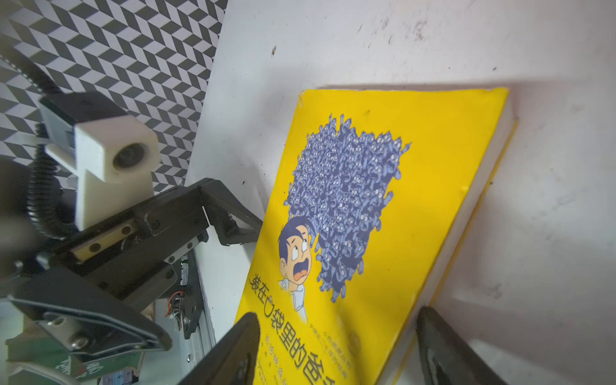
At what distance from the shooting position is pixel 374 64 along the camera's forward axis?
13.7cm

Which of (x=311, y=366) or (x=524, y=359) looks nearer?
(x=524, y=359)

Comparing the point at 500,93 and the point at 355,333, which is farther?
the point at 355,333

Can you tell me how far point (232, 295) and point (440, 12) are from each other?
0.911 ft

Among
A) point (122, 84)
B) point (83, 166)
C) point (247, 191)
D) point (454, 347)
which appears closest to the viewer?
point (454, 347)

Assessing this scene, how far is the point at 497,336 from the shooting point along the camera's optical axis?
77mm

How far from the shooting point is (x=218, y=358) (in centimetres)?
6.6

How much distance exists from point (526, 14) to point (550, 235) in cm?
7.9

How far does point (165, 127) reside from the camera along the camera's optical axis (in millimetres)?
517

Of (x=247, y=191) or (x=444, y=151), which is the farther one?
(x=247, y=191)

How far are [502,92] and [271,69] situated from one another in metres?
0.238

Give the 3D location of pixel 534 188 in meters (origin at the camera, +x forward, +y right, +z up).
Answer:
(0.075, 0.075, 0.004)

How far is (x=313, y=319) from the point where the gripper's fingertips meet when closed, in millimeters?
26

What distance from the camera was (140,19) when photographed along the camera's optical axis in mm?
419

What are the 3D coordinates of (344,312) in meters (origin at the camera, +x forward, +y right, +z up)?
(0.105, 0.012, -0.051)

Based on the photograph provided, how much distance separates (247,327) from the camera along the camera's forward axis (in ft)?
0.266

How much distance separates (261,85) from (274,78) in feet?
0.103

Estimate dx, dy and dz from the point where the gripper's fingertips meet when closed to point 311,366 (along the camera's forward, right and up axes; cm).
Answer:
(2.0, -0.5, -3.3)

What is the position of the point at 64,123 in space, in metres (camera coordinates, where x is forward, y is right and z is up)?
(0.126, -0.150, 0.041)

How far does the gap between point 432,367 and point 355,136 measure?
9.6 cm

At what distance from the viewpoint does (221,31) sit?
1.491 ft

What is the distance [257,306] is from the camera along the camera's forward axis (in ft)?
0.540

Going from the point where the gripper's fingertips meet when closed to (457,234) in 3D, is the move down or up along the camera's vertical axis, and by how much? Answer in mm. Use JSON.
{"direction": "up", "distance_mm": 38}

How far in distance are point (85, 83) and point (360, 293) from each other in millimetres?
629

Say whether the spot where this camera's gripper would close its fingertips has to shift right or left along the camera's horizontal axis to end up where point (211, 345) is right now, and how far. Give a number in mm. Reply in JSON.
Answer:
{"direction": "left", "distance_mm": 41}

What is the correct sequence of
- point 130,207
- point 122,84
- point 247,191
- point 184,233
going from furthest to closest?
point 122,84, point 247,191, point 184,233, point 130,207

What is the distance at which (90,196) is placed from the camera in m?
0.143
